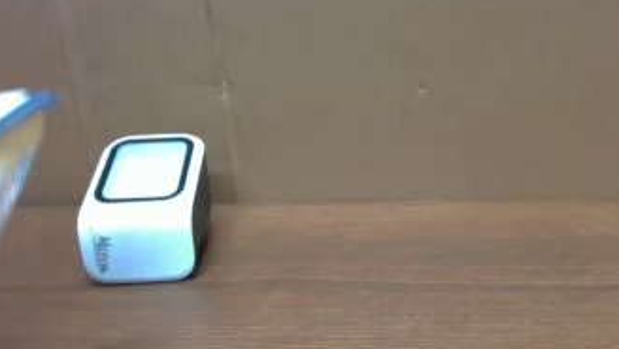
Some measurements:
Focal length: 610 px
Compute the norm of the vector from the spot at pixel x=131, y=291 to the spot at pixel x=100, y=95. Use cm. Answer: 23.2 centimetres.
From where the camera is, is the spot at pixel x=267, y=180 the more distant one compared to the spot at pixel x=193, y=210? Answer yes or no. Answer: Yes.
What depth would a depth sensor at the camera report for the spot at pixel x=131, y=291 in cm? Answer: 50.8 centimetres.
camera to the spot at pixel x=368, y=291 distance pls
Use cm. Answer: 47.6 centimetres.
